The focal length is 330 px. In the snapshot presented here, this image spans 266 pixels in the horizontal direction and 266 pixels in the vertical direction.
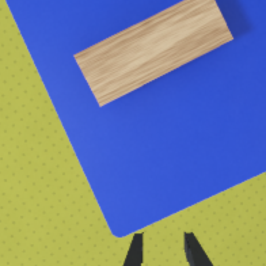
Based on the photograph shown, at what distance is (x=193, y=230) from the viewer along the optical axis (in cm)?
38.2

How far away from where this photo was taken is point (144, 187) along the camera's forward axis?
0.37 meters

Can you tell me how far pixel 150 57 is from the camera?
0.32 meters

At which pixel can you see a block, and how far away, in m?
(153, 46), 0.313 m

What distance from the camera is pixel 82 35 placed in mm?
350

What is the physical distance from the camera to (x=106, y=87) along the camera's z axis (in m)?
0.32
